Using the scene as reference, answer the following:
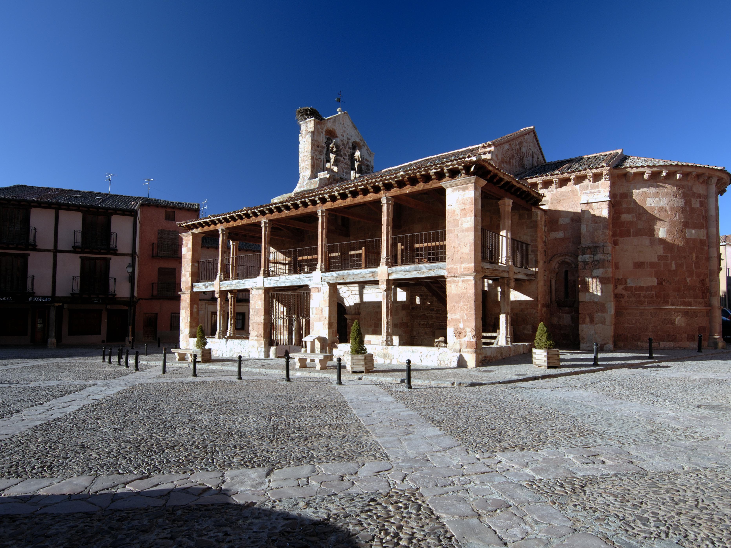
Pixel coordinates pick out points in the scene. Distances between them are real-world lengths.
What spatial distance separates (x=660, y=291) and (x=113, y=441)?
59.7ft

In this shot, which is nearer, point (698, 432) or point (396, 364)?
point (698, 432)

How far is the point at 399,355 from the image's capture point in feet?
49.0

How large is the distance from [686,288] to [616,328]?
9.24 ft

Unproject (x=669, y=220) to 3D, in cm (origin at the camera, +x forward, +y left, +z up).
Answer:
(1779, -1099, 193)

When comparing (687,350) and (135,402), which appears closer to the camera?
(135,402)

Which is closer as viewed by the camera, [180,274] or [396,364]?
[396,364]

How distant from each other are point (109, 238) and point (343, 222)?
51.8 ft

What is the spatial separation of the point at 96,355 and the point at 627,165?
22.6 metres

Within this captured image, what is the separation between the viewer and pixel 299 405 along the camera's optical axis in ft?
26.5

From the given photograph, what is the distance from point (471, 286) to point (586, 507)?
32.6ft

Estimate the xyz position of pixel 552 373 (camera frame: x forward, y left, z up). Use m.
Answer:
(11.62, -4.40, -2.36)

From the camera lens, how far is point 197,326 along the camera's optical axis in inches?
847

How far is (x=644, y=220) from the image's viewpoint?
17951mm

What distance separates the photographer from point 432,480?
14.7 ft

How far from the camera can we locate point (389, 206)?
15.8 m

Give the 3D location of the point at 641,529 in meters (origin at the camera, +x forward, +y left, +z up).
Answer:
(3.45, -1.93, -1.79)

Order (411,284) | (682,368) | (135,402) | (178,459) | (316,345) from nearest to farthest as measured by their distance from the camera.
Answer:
(178,459)
(135,402)
(682,368)
(316,345)
(411,284)

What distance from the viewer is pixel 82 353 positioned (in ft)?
71.0

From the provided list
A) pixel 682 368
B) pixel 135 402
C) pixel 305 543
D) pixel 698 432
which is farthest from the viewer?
pixel 682 368

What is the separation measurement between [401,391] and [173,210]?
27308mm

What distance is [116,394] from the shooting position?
9.56 m

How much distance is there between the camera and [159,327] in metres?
31.0
